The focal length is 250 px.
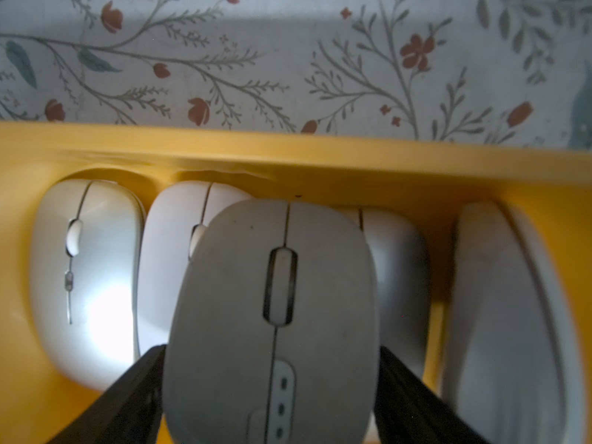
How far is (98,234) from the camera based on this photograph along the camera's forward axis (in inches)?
4.04

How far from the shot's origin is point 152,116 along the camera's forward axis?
11.6cm

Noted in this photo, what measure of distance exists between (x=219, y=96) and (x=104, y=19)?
0.213 feet

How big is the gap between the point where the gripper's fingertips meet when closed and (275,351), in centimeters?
3.3

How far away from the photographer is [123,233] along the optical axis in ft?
0.344

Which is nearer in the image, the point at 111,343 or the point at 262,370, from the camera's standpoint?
the point at 262,370

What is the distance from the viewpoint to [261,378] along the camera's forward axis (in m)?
0.065

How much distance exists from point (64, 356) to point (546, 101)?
0.241 meters

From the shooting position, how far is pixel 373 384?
0.070 meters

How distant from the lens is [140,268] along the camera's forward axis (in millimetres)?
104

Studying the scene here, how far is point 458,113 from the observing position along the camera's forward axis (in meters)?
0.113

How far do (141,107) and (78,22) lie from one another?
0.152 feet

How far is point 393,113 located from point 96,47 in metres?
0.144

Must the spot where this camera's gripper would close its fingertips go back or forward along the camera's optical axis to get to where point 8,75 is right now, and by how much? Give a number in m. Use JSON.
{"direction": "forward", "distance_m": 0.018}

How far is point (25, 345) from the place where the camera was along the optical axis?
109mm

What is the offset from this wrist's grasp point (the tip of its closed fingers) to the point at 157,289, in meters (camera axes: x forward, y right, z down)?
(0.011, -0.053, -0.021)

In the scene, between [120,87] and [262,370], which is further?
[120,87]

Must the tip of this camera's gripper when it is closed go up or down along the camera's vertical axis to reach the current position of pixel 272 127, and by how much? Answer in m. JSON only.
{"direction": "up", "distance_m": 0.090}

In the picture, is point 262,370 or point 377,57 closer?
point 262,370

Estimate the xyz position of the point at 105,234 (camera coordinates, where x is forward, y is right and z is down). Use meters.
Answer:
(0.103, -0.085, 0.005)

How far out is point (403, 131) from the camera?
116mm

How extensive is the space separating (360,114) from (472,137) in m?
0.048

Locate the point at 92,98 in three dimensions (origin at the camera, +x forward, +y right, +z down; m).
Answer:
(0.115, -0.103, -0.058)

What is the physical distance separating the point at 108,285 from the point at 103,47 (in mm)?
107

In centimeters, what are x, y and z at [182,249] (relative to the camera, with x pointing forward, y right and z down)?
(10.3, -4.9, 1.1)
